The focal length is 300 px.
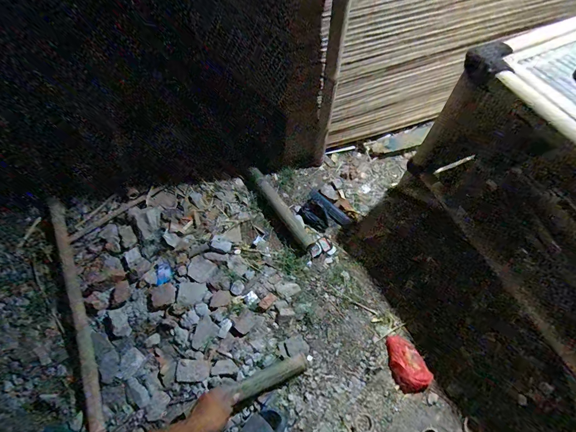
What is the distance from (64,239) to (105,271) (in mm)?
393

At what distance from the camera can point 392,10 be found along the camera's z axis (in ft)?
4.09

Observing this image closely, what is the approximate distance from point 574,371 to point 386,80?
5.194 ft

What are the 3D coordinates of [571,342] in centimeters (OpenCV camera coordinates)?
(120.5, 53.8, 126.1)

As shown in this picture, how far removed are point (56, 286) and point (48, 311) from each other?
137mm

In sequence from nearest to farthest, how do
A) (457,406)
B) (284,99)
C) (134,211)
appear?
(457,406)
(284,99)
(134,211)

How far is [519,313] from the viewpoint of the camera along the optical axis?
1.33 m

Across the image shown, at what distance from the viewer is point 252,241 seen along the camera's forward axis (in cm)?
168.4

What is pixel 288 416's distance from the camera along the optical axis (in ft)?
4.00

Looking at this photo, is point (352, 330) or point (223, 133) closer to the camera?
point (352, 330)

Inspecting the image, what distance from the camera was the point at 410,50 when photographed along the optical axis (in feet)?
4.95

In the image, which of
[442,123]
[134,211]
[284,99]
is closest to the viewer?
[442,123]

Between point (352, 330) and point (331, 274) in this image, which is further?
point (331, 274)

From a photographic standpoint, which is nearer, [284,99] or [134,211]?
[284,99]

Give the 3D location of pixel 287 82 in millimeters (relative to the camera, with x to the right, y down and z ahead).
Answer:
(-3, -683, 1521)

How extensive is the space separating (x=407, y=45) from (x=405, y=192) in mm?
747

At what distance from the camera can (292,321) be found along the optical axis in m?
1.43

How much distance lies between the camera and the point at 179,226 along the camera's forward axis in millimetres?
1699

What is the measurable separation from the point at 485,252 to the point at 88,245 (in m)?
2.10

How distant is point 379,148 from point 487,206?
750 millimetres

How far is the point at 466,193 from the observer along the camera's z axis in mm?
1488

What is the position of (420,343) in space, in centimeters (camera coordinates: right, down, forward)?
(60.8, 58.1, 135.8)

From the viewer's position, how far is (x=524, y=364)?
4.181 ft
